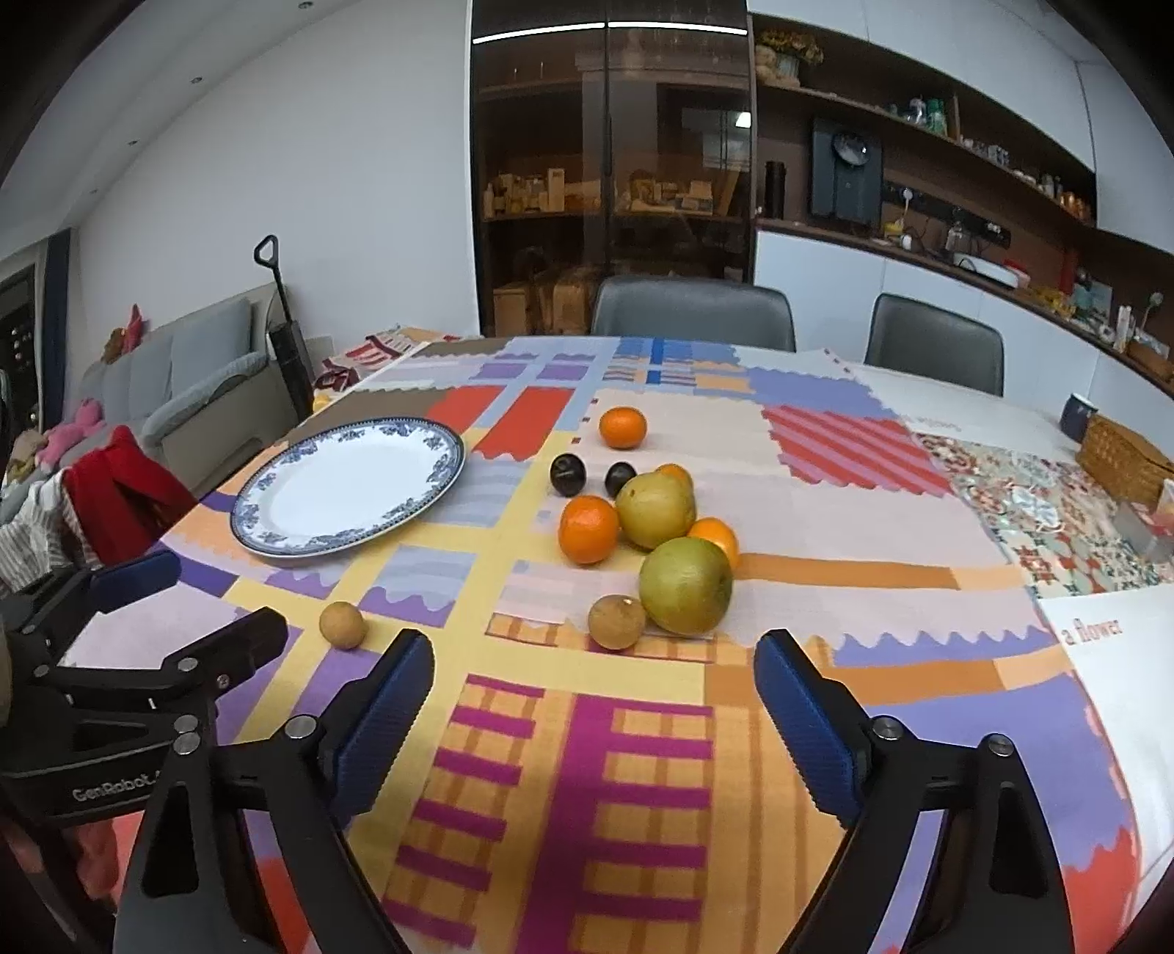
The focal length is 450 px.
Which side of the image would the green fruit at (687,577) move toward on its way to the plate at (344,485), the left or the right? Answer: left
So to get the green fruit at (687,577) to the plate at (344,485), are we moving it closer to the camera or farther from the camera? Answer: farther
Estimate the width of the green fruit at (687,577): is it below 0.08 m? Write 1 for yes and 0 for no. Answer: 1
